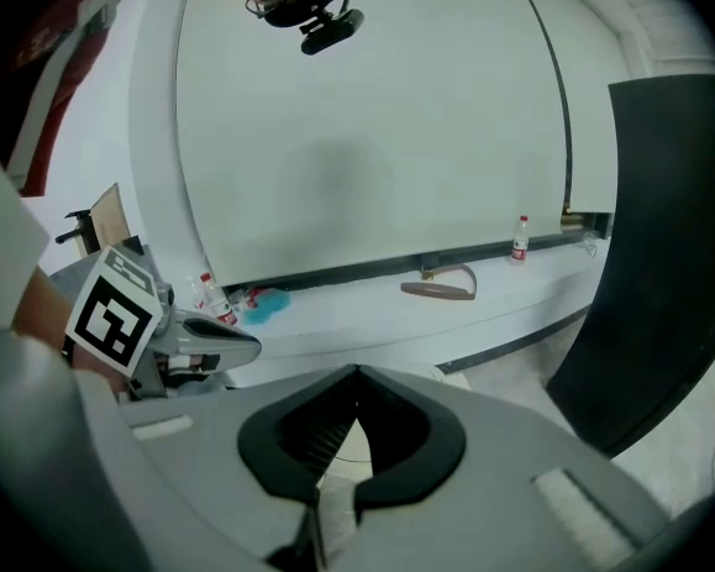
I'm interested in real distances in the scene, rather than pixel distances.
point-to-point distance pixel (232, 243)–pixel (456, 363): 1.012 m
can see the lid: Yes
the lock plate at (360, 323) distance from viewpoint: Not found
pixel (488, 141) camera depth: 0.488 m
